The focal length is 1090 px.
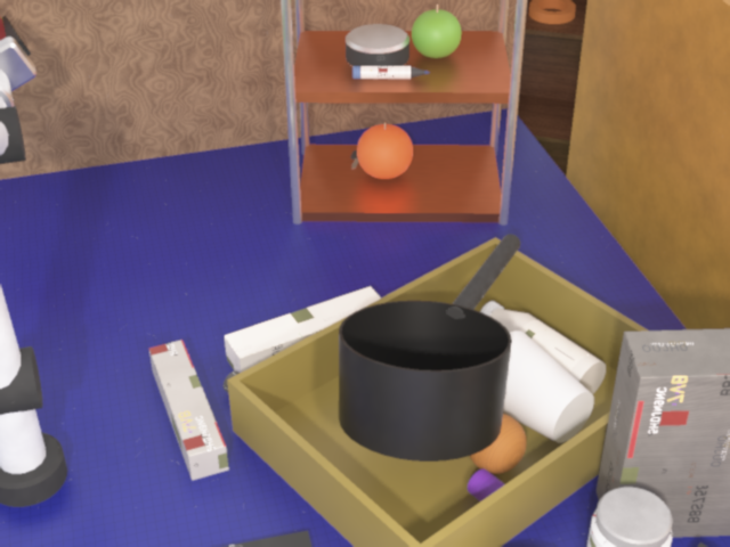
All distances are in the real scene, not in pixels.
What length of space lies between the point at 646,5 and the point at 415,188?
0.415 m

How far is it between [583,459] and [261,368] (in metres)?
0.346

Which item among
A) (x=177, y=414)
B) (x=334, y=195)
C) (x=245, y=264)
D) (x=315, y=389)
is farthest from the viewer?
(x=334, y=195)

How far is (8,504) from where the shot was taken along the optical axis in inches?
43.42

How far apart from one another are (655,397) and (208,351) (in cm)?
55.8

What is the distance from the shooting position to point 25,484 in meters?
1.089

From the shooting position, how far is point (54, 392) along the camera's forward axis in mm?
1244

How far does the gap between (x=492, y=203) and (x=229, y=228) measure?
1.199 ft

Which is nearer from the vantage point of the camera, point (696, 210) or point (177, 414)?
point (177, 414)

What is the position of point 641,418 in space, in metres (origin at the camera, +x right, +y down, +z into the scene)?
(0.246, 0.129, 0.972)

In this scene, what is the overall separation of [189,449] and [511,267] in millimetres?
459

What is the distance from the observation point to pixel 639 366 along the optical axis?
0.954 metres

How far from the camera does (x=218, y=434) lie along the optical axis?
113.8 centimetres

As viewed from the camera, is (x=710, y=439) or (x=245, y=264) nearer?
(x=710, y=439)

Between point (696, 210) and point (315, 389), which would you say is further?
point (696, 210)

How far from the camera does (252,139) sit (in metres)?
1.684

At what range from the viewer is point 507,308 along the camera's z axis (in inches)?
53.38

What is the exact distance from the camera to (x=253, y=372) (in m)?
1.158

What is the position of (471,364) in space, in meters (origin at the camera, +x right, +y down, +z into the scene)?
(0.112, 0.095, 1.149)

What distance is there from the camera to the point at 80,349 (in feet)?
4.278

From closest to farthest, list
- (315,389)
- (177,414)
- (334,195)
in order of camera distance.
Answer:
(177,414), (315,389), (334,195)

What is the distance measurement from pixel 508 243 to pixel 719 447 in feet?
1.174

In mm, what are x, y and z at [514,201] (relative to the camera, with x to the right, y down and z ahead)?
(213, -103, 1555)
